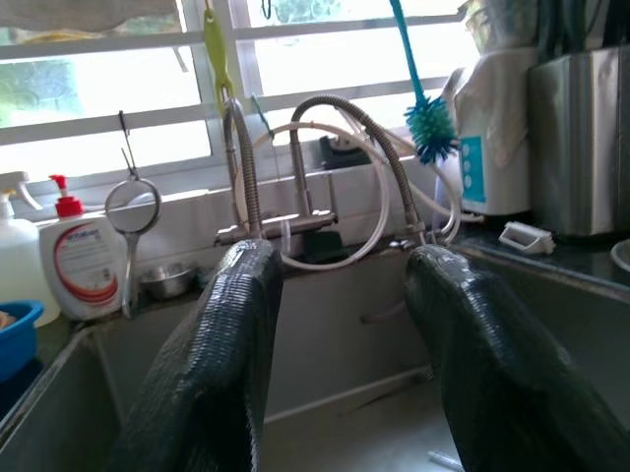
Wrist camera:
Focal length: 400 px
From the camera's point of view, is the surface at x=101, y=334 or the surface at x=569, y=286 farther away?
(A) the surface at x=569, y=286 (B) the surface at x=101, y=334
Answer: B
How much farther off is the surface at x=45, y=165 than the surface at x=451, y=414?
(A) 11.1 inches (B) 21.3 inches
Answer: B
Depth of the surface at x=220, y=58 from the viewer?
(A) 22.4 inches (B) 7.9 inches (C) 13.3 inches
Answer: A
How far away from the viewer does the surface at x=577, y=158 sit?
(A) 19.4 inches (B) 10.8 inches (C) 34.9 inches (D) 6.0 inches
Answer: A
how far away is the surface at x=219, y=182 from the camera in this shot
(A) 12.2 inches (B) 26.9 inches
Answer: B
